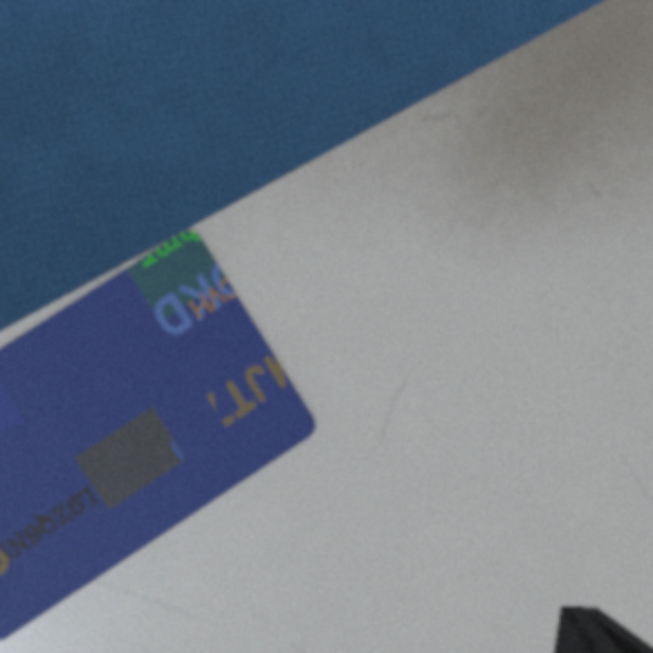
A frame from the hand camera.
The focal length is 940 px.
tool tip to the spot at 575,313, in tool frame
Answer:
right by 9.0 cm, up by 0.2 cm, forward by 11.8 cm
What's the fingertip-to-target distance if the target is the card?
Answer:
roughly 10.2 cm
How far should the hand move laterally to line up with the spot at 622,600?
Answer:
right by 10.3 cm
How far ahead, along the approach direction, is the spot at 622,600 from the gripper fingers?
Answer:
roughly 10.2 cm
